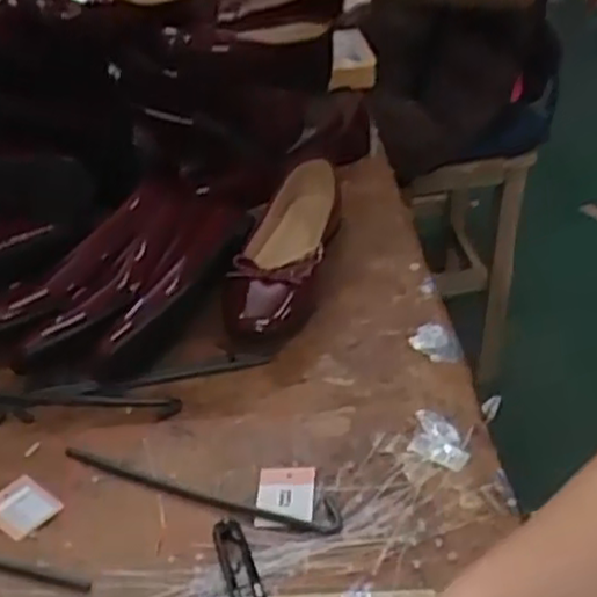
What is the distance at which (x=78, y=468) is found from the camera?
603mm

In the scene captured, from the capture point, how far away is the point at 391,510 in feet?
1.841

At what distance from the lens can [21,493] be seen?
58.5 cm

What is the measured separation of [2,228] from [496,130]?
2.766ft

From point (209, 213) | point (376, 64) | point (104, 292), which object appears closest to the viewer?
point (104, 292)

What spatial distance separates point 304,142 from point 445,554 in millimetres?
540

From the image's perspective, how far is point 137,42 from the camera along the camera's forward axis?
0.748 metres

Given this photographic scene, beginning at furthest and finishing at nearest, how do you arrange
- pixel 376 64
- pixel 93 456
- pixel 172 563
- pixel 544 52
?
pixel 544 52
pixel 376 64
pixel 93 456
pixel 172 563

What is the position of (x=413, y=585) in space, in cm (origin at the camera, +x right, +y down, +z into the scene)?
(7.0, 17.4, 51.4)

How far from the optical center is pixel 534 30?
1366mm

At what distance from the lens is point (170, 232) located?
2.456 ft

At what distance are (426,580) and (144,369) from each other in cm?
28.6

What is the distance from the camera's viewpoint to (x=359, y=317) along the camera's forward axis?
2.521ft

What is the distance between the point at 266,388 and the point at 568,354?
1608 millimetres

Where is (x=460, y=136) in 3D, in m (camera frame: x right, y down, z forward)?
(0.246, -0.245, 1.350)

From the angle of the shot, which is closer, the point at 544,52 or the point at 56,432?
the point at 56,432

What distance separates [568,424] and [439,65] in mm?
1199

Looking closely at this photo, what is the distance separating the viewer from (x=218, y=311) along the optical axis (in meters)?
0.715

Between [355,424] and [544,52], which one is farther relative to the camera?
[544,52]

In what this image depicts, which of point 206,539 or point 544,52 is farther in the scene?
point 544,52

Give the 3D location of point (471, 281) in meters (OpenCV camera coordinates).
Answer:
(0.305, -0.029, 1.553)

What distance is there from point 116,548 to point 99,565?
0.052 feet

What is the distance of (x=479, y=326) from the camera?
1953mm
